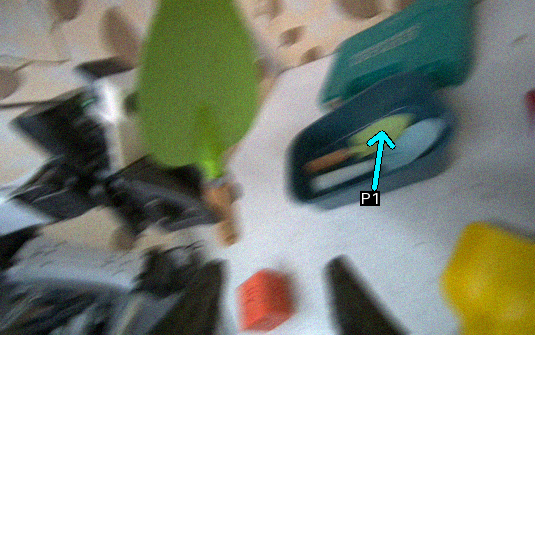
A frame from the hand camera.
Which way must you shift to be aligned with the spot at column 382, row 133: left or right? Right.
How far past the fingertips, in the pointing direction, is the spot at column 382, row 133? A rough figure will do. About 242 mm.
